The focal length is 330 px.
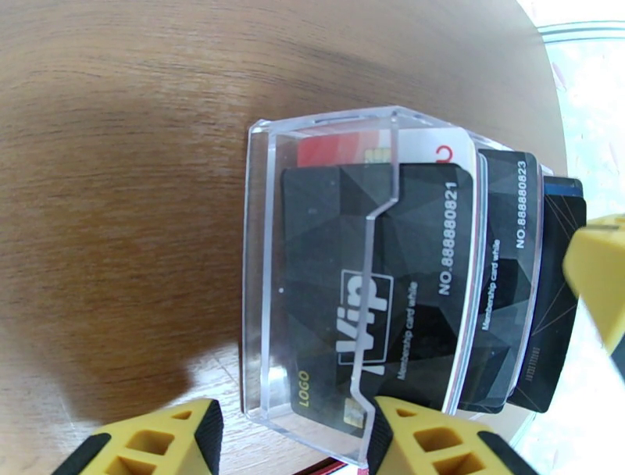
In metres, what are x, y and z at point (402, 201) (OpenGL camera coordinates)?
(0.024, 0.010, -0.074)

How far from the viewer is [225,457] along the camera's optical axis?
106mm

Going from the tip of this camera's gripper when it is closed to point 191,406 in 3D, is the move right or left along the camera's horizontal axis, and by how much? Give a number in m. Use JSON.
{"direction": "left", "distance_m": 0.033}

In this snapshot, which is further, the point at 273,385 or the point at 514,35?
the point at 514,35

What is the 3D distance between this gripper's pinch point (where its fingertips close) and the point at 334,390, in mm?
10

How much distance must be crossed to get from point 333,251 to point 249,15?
0.285 ft

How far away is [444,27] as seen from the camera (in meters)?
0.153

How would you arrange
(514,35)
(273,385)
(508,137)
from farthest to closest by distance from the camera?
1. (514,35)
2. (508,137)
3. (273,385)

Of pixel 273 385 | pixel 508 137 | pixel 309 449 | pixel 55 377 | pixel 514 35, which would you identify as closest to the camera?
pixel 55 377

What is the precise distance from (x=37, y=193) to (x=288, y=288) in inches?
3.15

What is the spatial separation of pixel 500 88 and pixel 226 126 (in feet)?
0.741

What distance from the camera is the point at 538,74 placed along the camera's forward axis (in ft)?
0.916

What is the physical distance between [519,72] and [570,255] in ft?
0.839

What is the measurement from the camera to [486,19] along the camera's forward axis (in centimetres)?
19.1

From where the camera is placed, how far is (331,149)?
84 mm

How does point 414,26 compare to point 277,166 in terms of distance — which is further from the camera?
point 414,26

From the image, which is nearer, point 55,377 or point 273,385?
point 55,377

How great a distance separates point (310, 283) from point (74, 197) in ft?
0.233

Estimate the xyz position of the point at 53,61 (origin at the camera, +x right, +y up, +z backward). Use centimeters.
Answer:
(-7.3, 5.4, -6.2)

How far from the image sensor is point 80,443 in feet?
0.246

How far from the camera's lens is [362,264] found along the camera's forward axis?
0.081 metres

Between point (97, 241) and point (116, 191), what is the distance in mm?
15

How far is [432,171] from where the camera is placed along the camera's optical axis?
6.9 centimetres

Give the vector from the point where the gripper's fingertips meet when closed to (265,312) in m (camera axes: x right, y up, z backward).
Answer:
(-0.013, 0.027, -0.013)

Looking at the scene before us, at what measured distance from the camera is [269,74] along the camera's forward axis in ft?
0.328

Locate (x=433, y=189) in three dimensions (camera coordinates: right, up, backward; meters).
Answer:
(0.030, 0.013, -0.070)

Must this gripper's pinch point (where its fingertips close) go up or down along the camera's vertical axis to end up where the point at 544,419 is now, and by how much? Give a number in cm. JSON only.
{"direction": "down", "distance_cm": 32.6}
